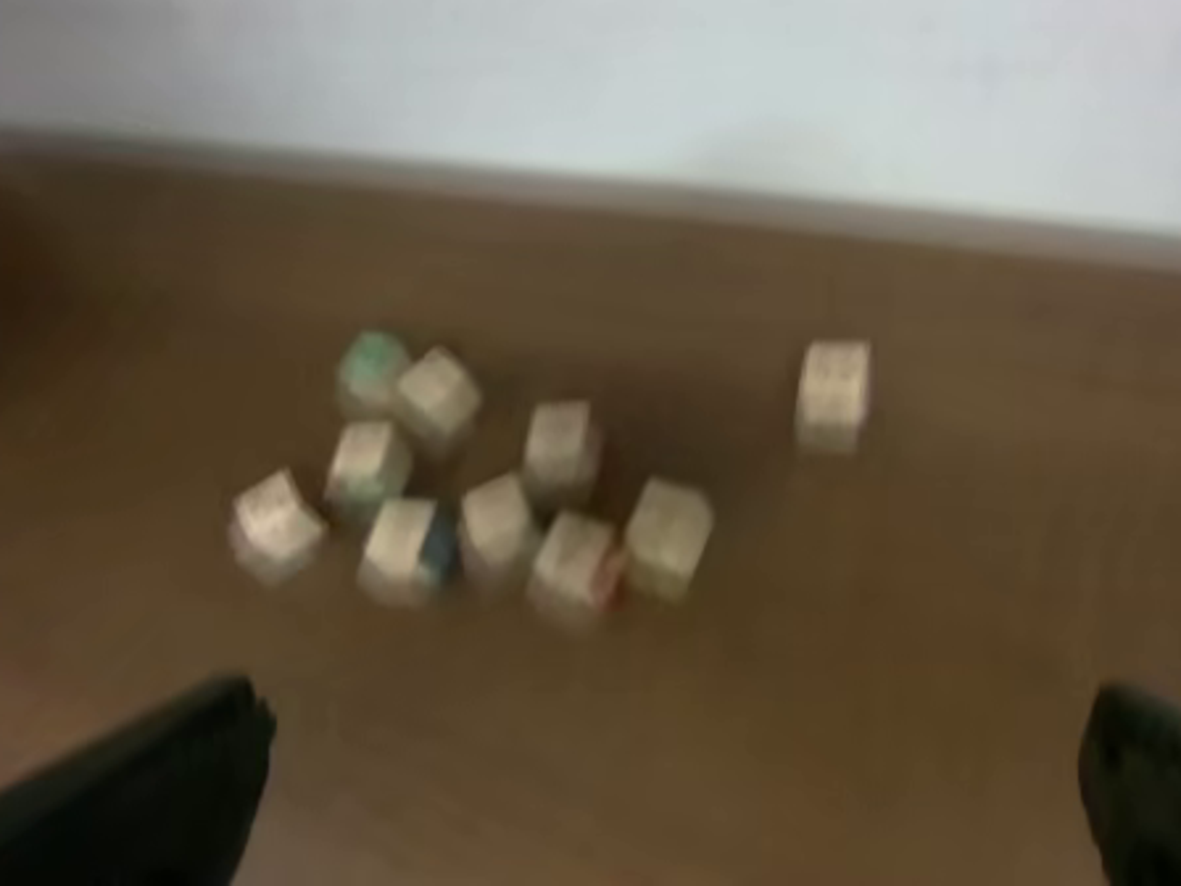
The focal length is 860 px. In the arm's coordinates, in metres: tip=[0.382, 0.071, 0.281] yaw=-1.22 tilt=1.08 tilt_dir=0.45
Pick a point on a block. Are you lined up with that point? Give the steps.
Block: at (668, 528)
Where the gripper would land if lowered straight down: below the image
Gap right in the image ≈ -0.051 m
Gap up in the image ≈ 0.169 m
Image right, in the arm's axes = (cos(yaw), sin(yaw)) = (cos(-1.22), sin(-1.22)) = (0.344, -0.939)
Image up, in the arm's axes = (-sin(yaw), cos(yaw)) = (0.939, 0.344)
Move = gap right × image right + gap up × image up = -0.051 × (0.344, -0.939) + 0.169 × (0.939, 0.344) = (0.141, 0.106) m
New position = tip + move = (0.382, 0.071) + (0.141, 0.106) = (0.523, 0.177) m
Length of the move = √(0.141² + 0.106²) = 0.176 m
Lined up (within 0.02 m)? 0.176 ≥ 0.02, so no
